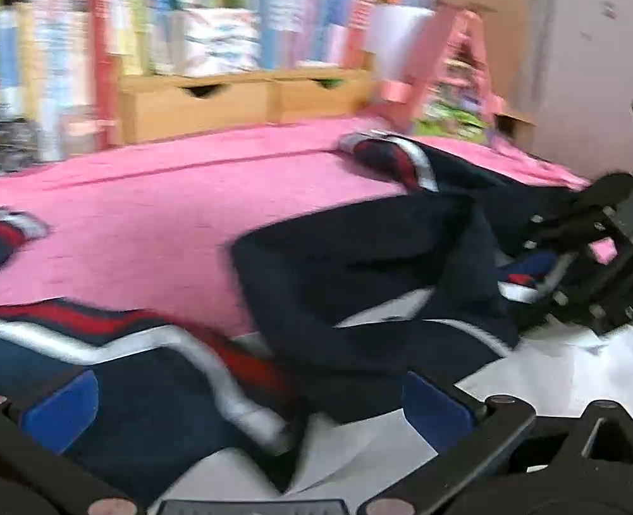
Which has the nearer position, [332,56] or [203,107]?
[203,107]

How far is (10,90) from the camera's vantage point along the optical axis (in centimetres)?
44.4

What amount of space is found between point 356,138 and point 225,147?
16.9 centimetres

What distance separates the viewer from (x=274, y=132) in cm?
65.8

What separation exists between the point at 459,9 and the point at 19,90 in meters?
0.634

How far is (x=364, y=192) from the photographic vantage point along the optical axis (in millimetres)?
520

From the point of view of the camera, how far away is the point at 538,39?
2.398 feet

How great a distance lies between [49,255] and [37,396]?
0.906ft

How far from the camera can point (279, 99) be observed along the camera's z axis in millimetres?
687

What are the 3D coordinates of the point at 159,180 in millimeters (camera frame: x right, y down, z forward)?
(-164, -82, 477)

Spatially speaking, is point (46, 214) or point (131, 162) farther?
point (131, 162)

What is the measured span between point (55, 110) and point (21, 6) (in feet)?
0.456

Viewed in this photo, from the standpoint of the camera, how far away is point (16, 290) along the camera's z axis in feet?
0.927

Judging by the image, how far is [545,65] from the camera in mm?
742

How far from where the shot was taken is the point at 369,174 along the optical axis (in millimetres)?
575

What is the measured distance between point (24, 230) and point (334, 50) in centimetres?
63.0

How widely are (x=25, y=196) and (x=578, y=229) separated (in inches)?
18.94

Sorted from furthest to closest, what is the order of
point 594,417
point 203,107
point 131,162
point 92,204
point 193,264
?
point 203,107 → point 131,162 → point 92,204 → point 193,264 → point 594,417

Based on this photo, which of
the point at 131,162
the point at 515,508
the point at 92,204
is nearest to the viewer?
the point at 515,508

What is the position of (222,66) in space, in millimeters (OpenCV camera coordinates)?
(-122, -259, 598)

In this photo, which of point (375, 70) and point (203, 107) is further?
point (375, 70)

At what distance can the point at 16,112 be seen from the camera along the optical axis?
0.457 metres

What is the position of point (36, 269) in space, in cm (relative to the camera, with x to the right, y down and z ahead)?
(-20.6, 0.9, 30.7)
